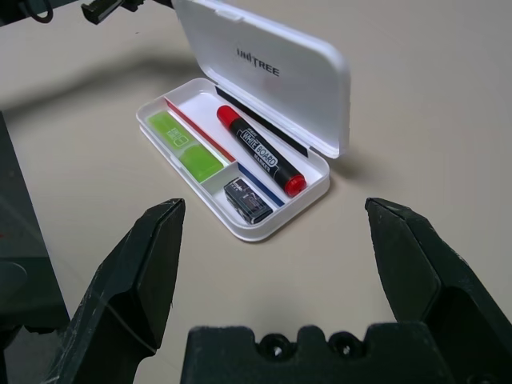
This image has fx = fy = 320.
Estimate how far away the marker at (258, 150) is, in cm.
24.0
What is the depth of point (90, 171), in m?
0.279
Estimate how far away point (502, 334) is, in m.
0.064
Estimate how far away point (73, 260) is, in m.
0.220
